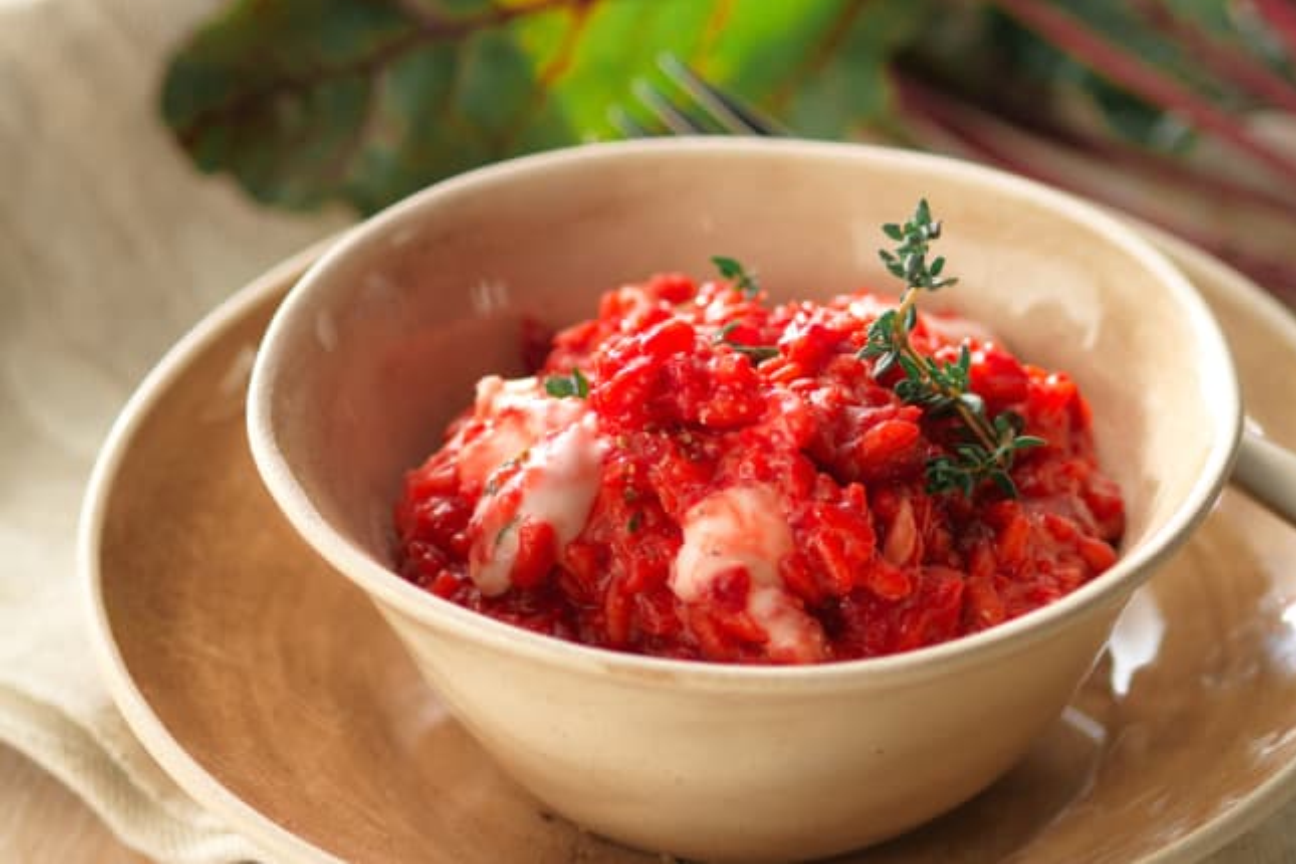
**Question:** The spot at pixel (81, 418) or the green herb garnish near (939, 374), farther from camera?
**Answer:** The spot at pixel (81, 418)

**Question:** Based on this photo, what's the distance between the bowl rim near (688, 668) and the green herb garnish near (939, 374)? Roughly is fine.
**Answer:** 0.06 m

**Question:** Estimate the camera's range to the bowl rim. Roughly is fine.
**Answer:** 0.34 m

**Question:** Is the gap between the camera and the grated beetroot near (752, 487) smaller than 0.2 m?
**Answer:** No

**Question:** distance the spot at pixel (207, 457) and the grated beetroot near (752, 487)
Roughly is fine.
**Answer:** 0.09 m

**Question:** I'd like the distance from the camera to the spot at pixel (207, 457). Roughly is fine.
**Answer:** 0.42 m

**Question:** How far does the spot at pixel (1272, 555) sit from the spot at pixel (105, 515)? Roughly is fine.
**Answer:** 0.16 m

